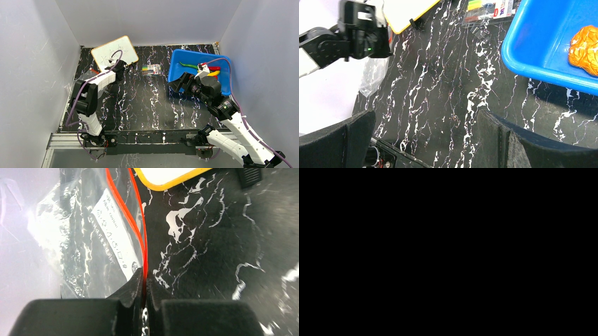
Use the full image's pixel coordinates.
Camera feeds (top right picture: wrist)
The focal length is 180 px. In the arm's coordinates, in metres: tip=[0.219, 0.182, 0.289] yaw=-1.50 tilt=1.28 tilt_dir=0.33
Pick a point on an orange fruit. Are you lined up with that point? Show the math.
Orange fruit: at (589, 50)
Going straight down, the gripper lands at: (516, 131)
Offset right in the picture ≈ 0.139 m
Offset up in the picture ≈ 0.120 m
Picture right, in the arm's axes = (cos(yaw), sin(yaw)) = (cos(-1.50), sin(-1.50)) = (0.071, -0.997)
Picture up, in the arm's axes = (-sin(yaw), cos(yaw)) = (0.997, 0.071)
Move = offset right × picture right + offset up × picture up = 0.139 × (0.071, -0.997) + 0.120 × (0.997, 0.071) = (0.130, -0.130) m
Goal = tip + move = (0.219, 0.182) + (0.130, -0.130) = (0.349, 0.052) m
Distance to move = √(0.130² + (-0.130)²) = 0.184 m
Lined up (within 0.02 m)? 0.184 ≥ 0.02, so no
